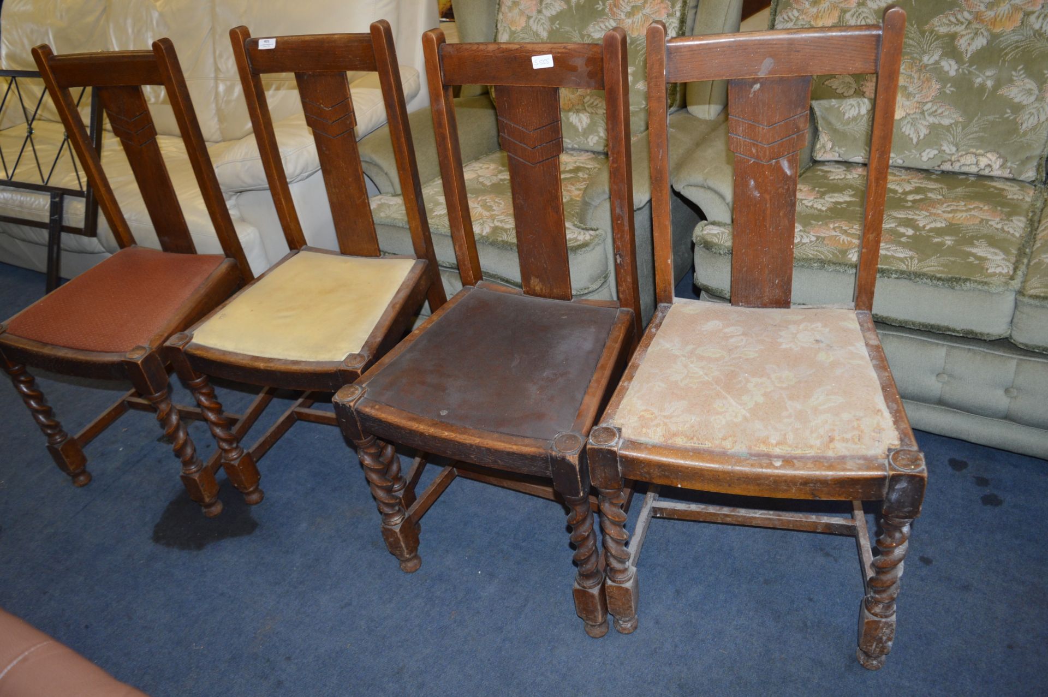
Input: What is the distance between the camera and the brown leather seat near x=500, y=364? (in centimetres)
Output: 167.3
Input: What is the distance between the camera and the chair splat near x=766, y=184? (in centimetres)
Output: 161.0
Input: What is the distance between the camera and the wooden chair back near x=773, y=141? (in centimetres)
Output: 158.2
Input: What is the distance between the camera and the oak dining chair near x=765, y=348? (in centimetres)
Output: 159.1
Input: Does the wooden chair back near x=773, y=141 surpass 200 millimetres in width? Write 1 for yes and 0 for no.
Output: 1
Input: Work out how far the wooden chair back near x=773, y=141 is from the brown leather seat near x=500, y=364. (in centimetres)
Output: 57.7
